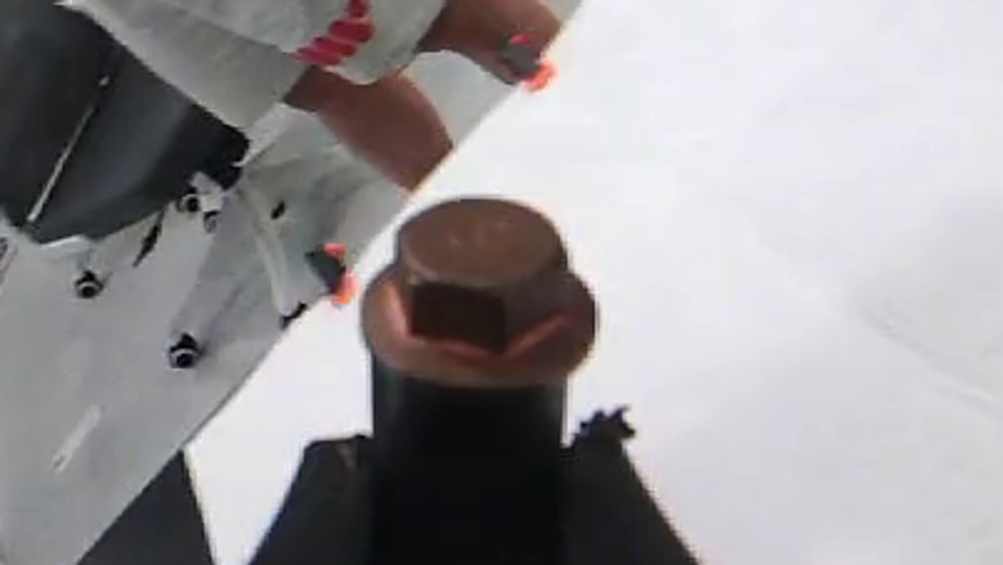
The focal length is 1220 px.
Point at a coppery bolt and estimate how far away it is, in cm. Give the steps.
Pixel: (481, 265)
Endpoints: (396, 276), (571, 276)
Size in pixels = 571 − 396 = 175 px
True size ≈ 1.4 cm
Depth = focal length × true size / size in pixels = 1220 × 1.4 / 175 = 9.8 cm
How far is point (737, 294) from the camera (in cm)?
48.3
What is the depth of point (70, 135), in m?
2.531
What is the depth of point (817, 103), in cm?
51.6
